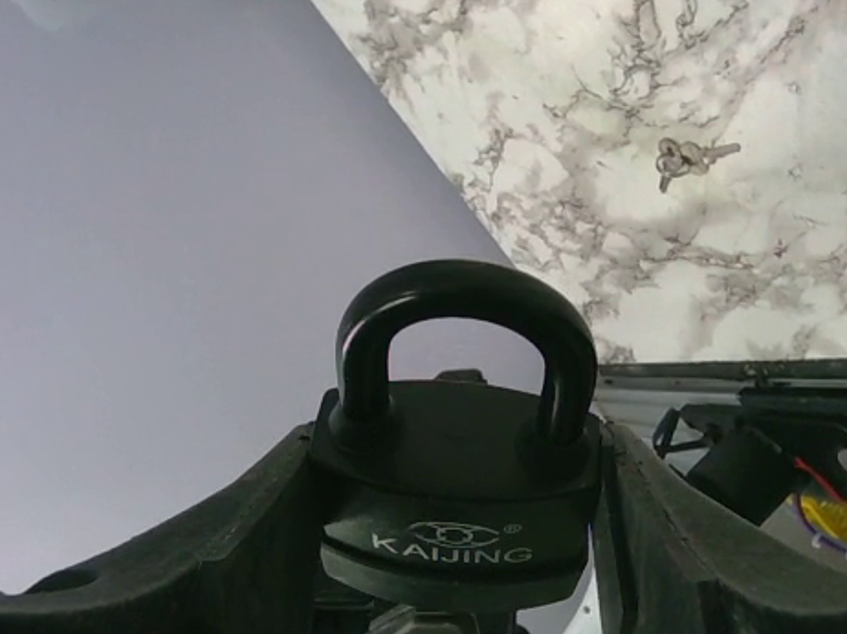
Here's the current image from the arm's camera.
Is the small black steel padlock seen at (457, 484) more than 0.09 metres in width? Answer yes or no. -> No.
